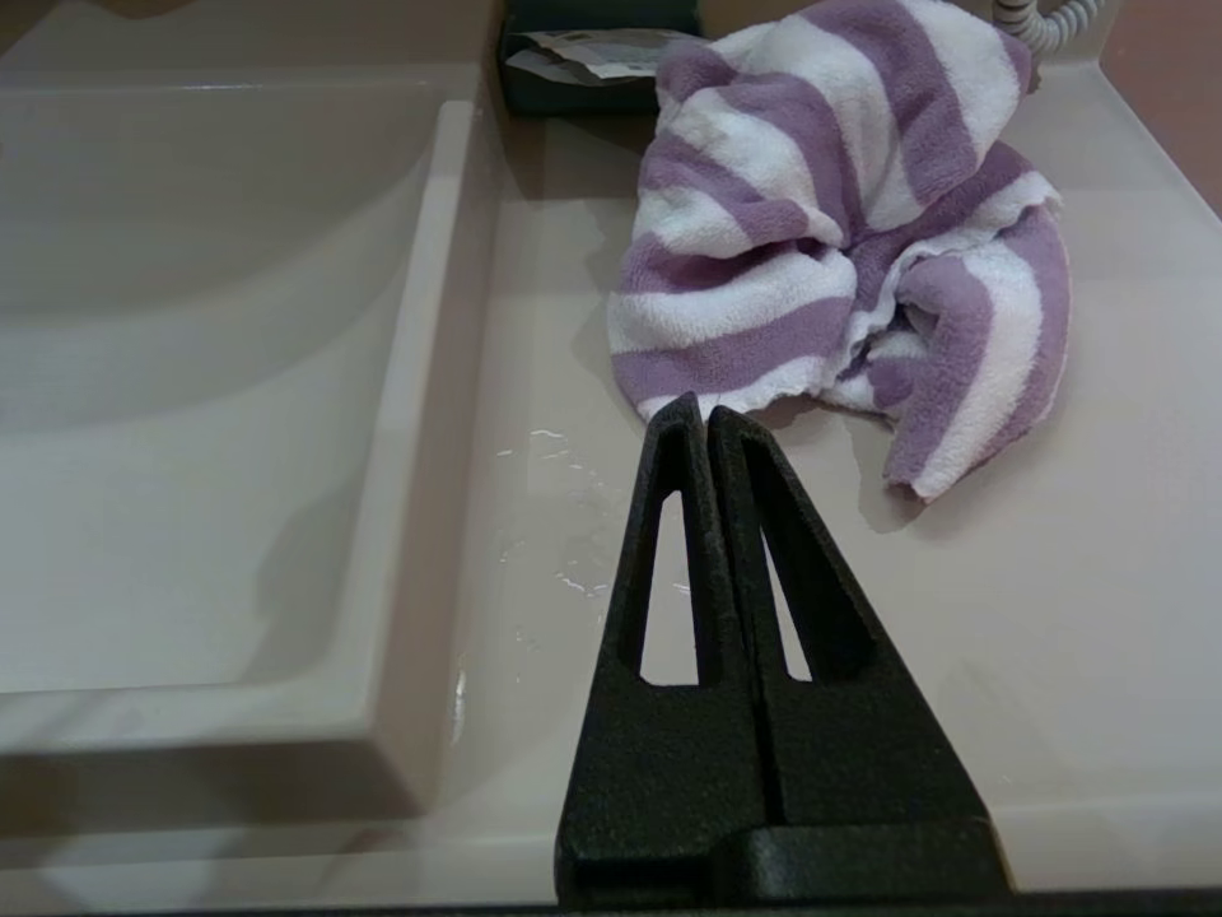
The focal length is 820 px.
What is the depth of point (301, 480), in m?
0.339
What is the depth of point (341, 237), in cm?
40.9
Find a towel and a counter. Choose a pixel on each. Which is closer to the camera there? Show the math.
Towel: at (828, 242), depth ≈ 31.6 cm
Counter: at (1171, 611), depth ≈ 26.4 cm
Compare the depths: 26.4 < 31.6
Closer: counter
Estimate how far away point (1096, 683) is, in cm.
25.0
